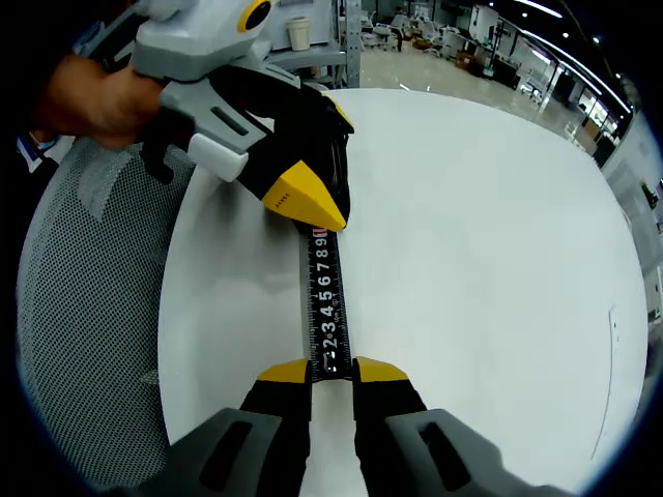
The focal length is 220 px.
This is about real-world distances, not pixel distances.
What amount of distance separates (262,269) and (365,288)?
79 millimetres

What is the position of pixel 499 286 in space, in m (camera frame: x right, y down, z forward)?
(0.141, 0.026, 0.147)

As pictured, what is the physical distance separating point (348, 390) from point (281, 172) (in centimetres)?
13.9

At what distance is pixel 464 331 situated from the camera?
13.5cm

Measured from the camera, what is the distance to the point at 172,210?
0.687 ft

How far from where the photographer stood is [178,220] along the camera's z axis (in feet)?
0.62

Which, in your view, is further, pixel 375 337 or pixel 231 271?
pixel 231 271

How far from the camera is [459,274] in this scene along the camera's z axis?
15.4 cm

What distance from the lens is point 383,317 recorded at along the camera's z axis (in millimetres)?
144

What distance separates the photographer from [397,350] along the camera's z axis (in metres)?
0.13

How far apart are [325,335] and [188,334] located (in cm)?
11.7

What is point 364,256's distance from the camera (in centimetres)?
16.4

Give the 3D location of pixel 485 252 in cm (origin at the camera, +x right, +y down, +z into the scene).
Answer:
(13.3, -0.4, 16.0)

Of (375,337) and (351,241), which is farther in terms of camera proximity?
(351,241)

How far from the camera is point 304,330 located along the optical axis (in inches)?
5.63

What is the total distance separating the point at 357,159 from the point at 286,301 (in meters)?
0.15

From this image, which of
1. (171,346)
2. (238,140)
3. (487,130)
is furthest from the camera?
(487,130)
